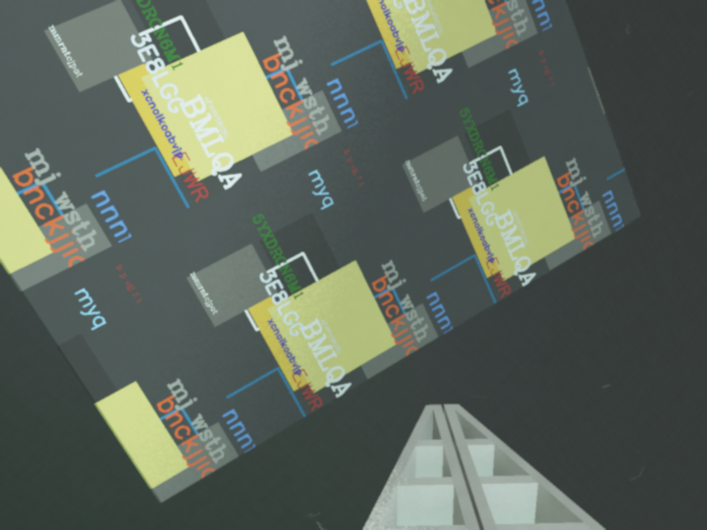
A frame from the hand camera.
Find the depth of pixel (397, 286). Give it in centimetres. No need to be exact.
It's about 19 cm away.

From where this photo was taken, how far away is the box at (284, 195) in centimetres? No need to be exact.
18 cm, roughly.

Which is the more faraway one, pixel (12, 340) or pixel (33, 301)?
Probably pixel (12, 340).

